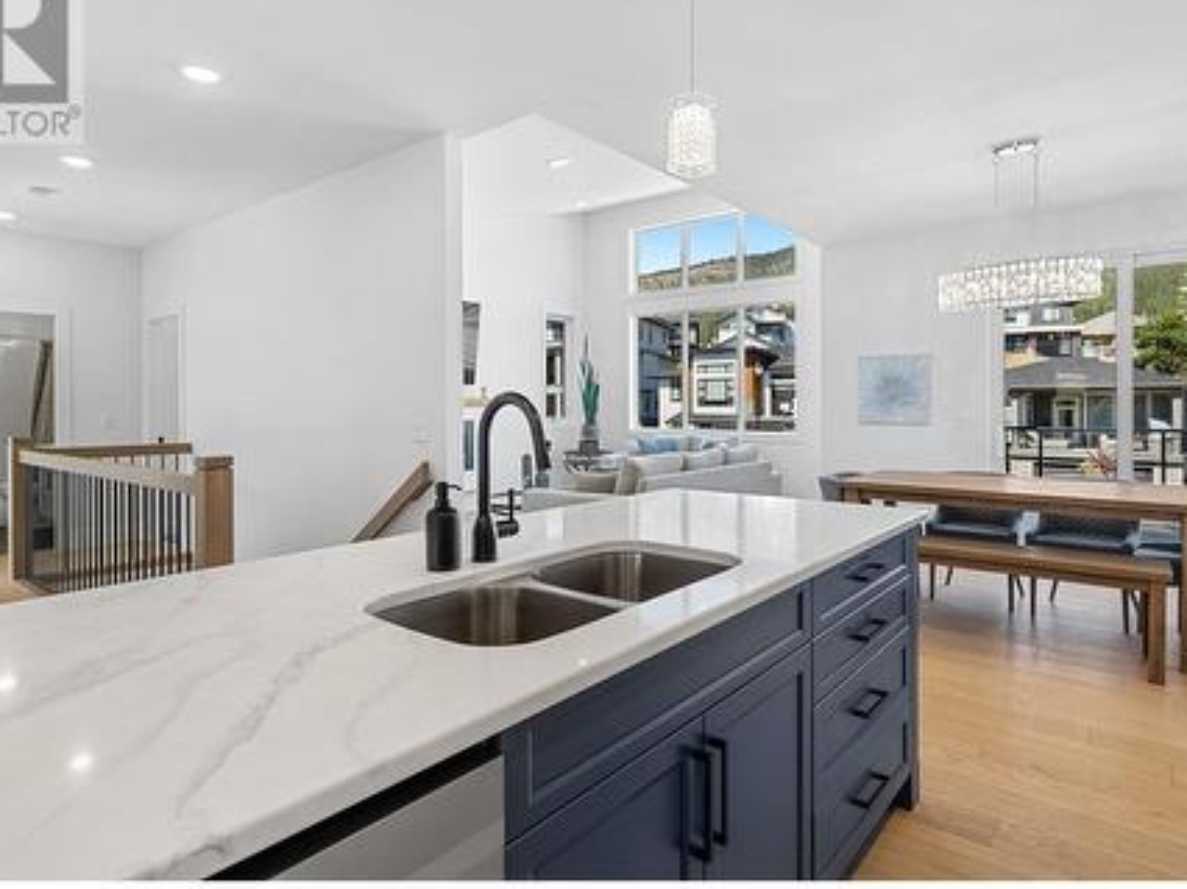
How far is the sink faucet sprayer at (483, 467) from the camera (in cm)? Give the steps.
Opposite edges: (500, 392), (494, 561)
Physical size ≈ 35.9 cm
Size in pixels = sqrt((500 - 494)^2 + (561 - 392)^2) = 169 px
Focal length ≈ 730 px
Depth = focal length * physical size / size in pixels = 730 * 35.9 / 169 = 155.1 cm
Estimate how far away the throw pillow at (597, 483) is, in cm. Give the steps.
Opposite edges: (573, 481), (616, 482)
Physical size ≈ 34.8 cm
Size in pixels = sqrt((616 - 573)^2 + (482 - 481)^2) = 43 px
Depth = focal length * physical size / size in pixels = 730 * 34.8 / 43 = 590.8 cm
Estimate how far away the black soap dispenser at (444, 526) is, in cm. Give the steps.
Opposite edges: (442, 481), (443, 572)
Physical size ≈ 18.6 cm
Size in pixels = sqrt((443 - 442)^2 + (572 - 481)^2) = 91 px
Depth = focal length * physical size / size in pixels = 730 * 18.6 / 91 = 149.2 cm
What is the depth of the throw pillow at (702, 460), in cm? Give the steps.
Opposite edges: (684, 462), (725, 456)
Physical size ≈ 36.0 cm
Size in pixels = sqrt((725 - 684)^2 + (462 - 456)^2) = 41 px
Depth = focal length * physical size / size in pixels = 730 * 36.0 / 41 = 641.0 cm
